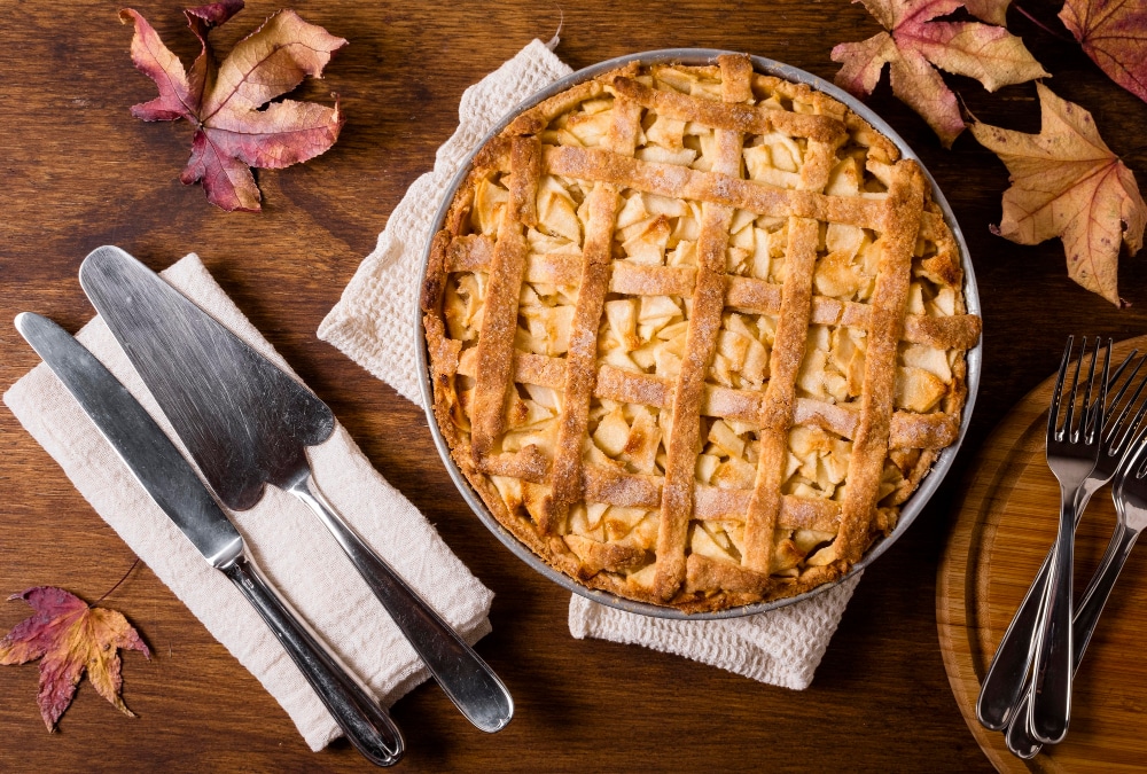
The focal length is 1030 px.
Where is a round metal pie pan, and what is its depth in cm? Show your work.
Location: (914, 498)
Opposite edges: (621, 608), (786, 67)
Size in the image = √((786 - 621)² + (608 - 67)²) = 566 px
Physical size ≈ 24.7 cm
Distance = focal length × physical size / size in the image = 1030 × 24.7 / 566 = 44.9 cm
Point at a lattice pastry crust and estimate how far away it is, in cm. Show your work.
Location: (697, 331)
Opposite edges: (509, 125), (876, 533)
Size in the image = √((876 - 509)² + (533 - 125)²) = 549 px
Physical size ≈ 23.6 cm
Distance = focal length × physical size / size in the image = 1030 × 23.6 / 549 = 44.3 cm
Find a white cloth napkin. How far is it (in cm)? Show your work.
Location: (392, 361)
Opposite edges: (406, 192), (792, 687)
Size in the image = √((792 - 406)² + (687 - 192)²) = 628 px
Physical size ≈ 30.3 cm
Distance = focal length × physical size / size in the image = 1030 × 30.3 / 628 = 49.7 cm
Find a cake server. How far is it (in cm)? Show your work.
Location: (265, 446)
Opposite edges: (93, 253), (506, 721)
Size in the image = √((506 - 93)² + (721 - 253)²) = 624 px
Physical size ≈ 30.0 cm
Distance = focal length × physical size / size in the image = 1030 × 30.0 / 624 = 49.5 cm
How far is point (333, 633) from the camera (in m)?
0.502
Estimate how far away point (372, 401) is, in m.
0.517
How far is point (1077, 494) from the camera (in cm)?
47.0
